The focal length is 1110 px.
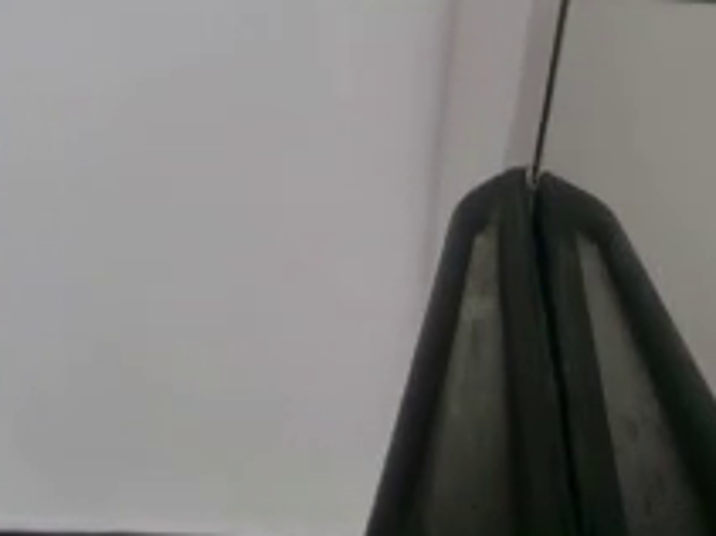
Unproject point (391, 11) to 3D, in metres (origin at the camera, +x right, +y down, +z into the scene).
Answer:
(0.016, -0.115, 0.496)

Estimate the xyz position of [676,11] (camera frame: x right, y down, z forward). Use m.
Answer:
(0.076, -0.062, 0.260)

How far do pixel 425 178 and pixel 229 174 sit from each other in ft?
0.317

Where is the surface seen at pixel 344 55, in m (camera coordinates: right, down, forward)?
(-0.006, -0.098, 0.510)

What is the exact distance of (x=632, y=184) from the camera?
0.292 meters

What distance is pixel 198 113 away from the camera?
532mm

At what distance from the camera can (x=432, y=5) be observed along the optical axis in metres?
0.492

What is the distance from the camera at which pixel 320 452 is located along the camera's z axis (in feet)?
2.245

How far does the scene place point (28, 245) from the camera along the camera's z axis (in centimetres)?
58.5

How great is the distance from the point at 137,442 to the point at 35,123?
226mm

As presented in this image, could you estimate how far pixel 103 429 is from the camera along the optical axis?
0.672 meters

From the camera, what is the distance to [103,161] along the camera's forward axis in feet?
1.806

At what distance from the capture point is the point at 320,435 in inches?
26.57

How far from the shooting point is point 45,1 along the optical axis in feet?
1.636
